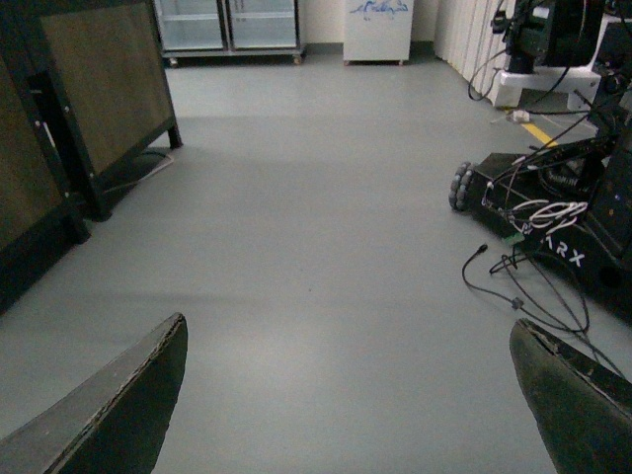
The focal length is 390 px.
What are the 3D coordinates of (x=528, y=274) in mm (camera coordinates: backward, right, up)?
(-942, 512, -78)

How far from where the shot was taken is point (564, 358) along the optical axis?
0.081 metres

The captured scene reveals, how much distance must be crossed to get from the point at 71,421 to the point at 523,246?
3.542 feet

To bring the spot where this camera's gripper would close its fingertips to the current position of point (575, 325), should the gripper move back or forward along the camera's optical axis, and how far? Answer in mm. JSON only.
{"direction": "forward", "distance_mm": 710}

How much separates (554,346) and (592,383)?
12mm

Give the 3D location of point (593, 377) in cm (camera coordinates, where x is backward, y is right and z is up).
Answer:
(-7.5, 5.3, -2.6)

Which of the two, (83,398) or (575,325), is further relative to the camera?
(575,325)

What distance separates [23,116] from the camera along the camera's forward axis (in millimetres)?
976

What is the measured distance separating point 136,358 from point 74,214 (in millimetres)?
1277

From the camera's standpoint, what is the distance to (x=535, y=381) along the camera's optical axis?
88 millimetres

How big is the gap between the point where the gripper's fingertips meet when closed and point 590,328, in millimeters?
904

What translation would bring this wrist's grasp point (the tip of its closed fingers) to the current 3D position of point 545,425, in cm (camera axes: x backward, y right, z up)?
(1.5, 4.3, -1.8)

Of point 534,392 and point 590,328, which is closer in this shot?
point 534,392

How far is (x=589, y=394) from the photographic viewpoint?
7.4 centimetres

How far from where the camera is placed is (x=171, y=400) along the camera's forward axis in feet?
0.293

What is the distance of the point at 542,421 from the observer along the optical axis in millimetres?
87

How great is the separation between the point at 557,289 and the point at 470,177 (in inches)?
15.52

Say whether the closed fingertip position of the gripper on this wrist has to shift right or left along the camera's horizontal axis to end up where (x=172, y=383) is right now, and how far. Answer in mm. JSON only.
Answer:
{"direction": "left", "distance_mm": 41}

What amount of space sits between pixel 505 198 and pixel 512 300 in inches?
11.55

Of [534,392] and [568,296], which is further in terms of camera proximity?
[568,296]

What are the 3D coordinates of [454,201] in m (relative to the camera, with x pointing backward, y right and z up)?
(-1.203, 0.424, 0.122)

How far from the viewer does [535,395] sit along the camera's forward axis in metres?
0.089

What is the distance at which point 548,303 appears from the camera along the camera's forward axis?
85.1 cm

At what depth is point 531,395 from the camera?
0.296ft
